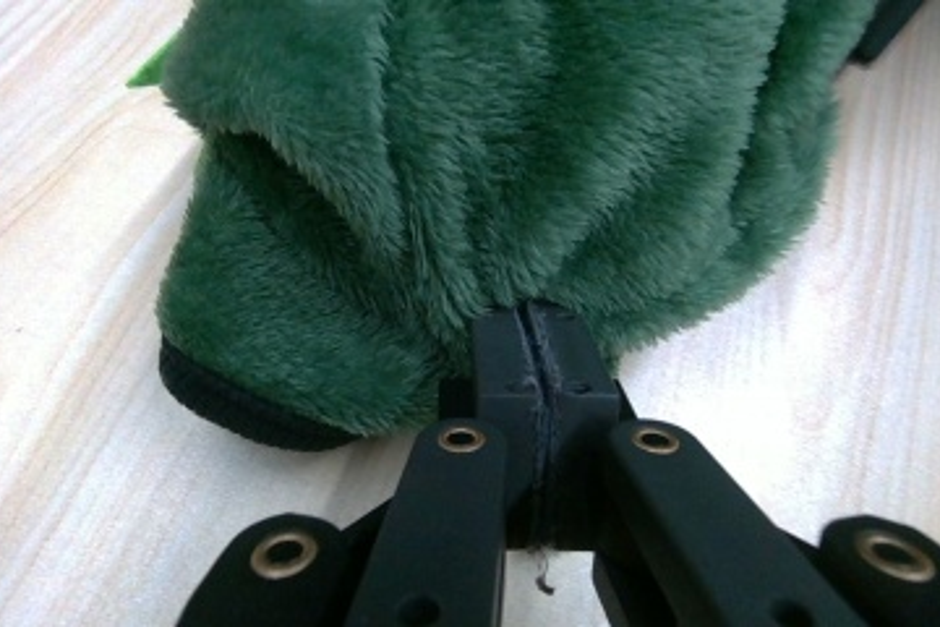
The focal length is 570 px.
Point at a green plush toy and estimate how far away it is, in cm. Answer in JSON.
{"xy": [473, 158], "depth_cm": 9.7}
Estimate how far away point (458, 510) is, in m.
0.059
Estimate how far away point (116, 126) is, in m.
0.147
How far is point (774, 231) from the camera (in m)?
0.093
